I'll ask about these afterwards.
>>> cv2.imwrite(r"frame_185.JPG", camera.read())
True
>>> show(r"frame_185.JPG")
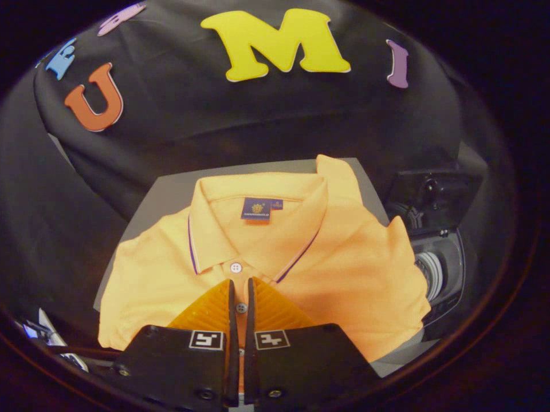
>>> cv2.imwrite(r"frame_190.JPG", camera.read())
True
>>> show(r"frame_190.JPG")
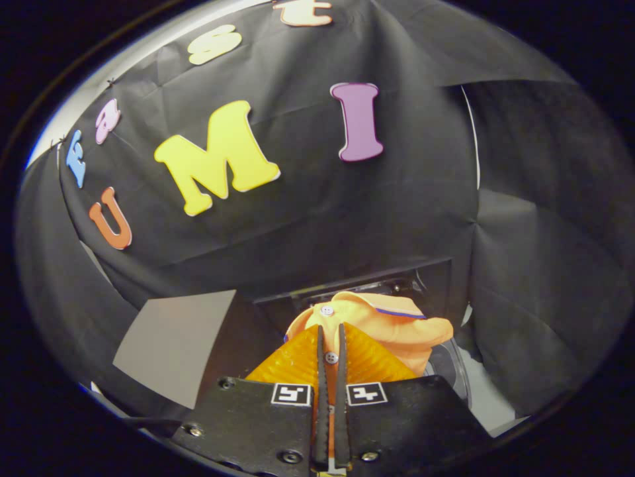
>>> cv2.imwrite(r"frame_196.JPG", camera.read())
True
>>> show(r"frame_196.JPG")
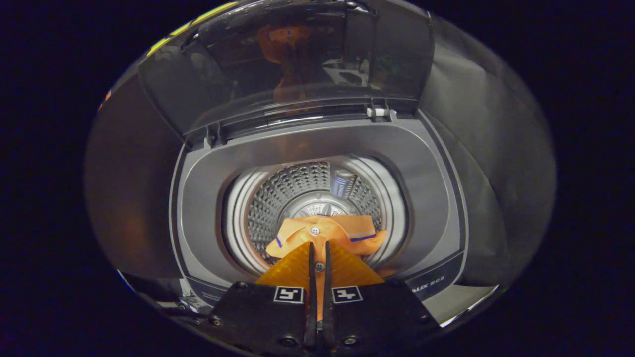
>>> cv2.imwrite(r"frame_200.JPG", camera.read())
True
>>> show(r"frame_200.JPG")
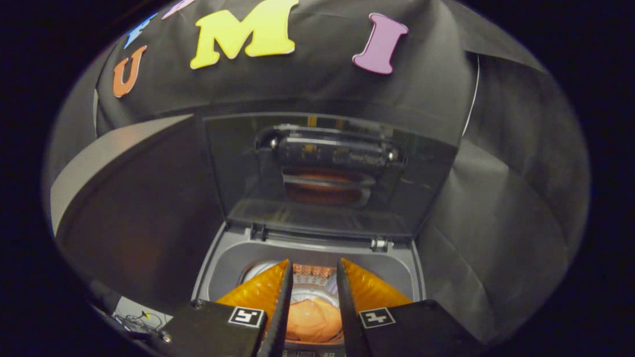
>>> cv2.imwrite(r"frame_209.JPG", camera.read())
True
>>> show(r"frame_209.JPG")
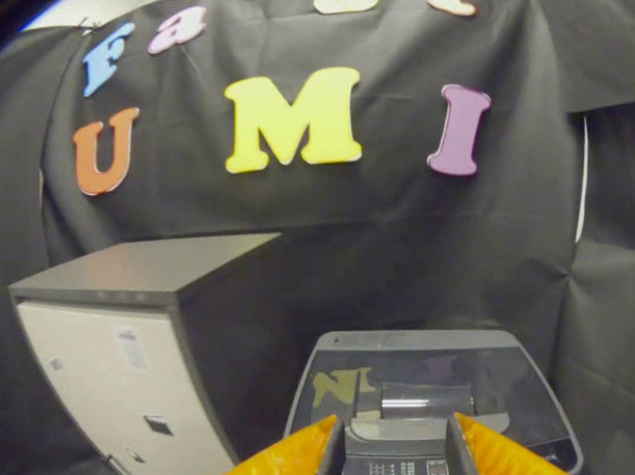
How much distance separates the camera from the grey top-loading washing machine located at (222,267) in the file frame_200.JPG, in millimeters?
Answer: around 236 mm
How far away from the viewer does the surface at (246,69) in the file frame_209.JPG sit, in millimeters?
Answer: around 744 mm
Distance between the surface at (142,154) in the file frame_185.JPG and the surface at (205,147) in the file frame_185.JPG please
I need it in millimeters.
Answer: around 269 mm
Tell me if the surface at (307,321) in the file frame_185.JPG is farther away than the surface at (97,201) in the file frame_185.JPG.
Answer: no
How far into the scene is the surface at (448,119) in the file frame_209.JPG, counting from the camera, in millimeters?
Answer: around 680 mm
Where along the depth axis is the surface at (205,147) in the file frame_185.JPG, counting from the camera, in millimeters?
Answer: around 578 mm
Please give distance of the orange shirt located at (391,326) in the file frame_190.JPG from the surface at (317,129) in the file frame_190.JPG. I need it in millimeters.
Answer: around 500 mm
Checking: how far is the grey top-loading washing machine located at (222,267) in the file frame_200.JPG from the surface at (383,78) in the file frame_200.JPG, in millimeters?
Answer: around 622 mm
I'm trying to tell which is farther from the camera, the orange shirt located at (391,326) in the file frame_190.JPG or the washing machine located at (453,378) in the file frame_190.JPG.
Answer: the washing machine
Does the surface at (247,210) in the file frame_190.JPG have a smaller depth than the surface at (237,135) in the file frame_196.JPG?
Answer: no
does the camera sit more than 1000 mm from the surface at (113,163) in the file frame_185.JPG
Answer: no
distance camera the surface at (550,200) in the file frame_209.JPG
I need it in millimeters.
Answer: around 659 mm
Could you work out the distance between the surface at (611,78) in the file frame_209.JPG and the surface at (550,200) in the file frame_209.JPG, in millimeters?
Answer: around 426 mm
